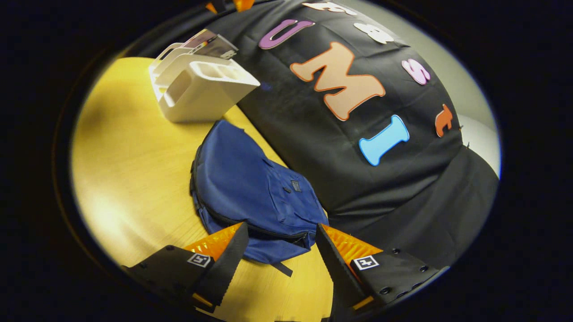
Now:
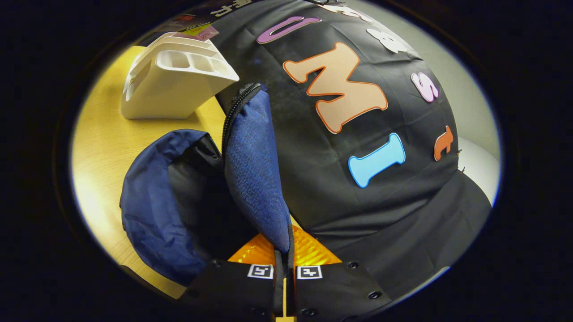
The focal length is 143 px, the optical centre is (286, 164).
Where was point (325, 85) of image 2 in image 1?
[328, 81]
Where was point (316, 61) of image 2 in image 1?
[317, 61]
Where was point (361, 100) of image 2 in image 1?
[361, 90]
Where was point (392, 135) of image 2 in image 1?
[393, 117]
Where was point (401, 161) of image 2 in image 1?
[406, 139]
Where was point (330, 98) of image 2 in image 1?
[335, 91]
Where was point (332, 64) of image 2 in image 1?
[331, 62]
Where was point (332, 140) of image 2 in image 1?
[342, 127]
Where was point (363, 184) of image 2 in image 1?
[375, 162]
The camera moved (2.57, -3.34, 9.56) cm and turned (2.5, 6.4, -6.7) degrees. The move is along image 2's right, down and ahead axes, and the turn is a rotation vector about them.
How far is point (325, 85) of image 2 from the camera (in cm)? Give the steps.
Same point in image 1: (328, 81)
Lens distortion: too large to triangulate
Estimated depth ≈ 43.4 cm
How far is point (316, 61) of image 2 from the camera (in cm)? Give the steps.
Same point in image 1: (317, 61)
Lens distortion: too large to triangulate
Estimated depth ≈ 39.6 cm
